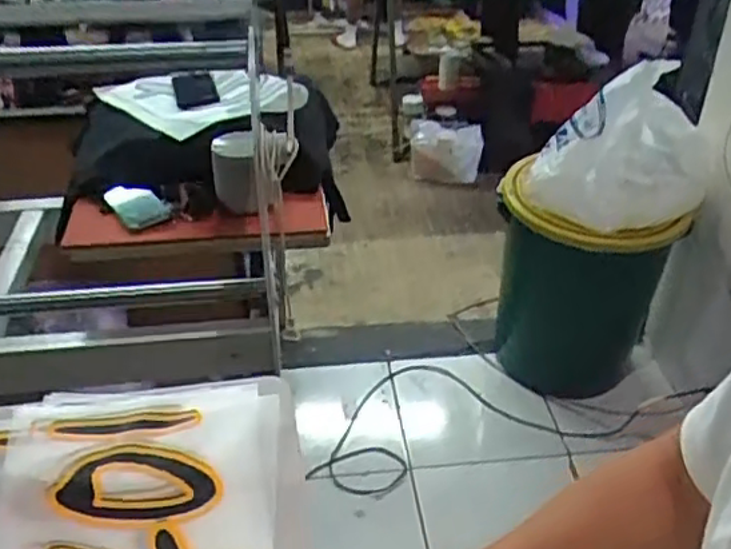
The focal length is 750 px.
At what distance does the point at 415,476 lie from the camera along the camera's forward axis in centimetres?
171.8

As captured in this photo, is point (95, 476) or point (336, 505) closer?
point (95, 476)

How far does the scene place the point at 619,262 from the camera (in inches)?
77.68

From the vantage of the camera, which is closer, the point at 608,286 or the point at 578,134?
the point at 578,134

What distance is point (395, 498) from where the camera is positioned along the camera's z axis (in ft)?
5.485

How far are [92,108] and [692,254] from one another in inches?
52.23

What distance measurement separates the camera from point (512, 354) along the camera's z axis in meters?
2.008

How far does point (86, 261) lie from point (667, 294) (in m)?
1.269

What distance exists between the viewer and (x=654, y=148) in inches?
64.84

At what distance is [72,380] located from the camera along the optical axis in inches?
42.09

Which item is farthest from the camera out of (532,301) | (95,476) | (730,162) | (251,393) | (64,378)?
(532,301)

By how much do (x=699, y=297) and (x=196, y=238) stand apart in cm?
118.4

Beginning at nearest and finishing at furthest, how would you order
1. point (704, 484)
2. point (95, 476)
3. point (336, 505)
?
point (704, 484) < point (95, 476) < point (336, 505)

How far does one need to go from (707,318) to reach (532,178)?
20.00 inches

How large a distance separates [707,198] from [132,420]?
52.86 inches

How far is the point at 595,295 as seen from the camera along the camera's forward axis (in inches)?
78.36

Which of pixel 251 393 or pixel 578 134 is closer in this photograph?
pixel 251 393

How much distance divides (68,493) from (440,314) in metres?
1.776

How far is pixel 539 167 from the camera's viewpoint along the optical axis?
1722 mm

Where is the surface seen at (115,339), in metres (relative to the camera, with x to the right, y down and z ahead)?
(-0.346, 0.090, 1.034)

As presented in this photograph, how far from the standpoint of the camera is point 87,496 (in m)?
0.772

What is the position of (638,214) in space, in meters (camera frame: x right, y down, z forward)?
(0.593, -0.130, 1.620)

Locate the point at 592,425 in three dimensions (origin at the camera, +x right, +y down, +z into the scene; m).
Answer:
(0.560, 0.371, 1.836)
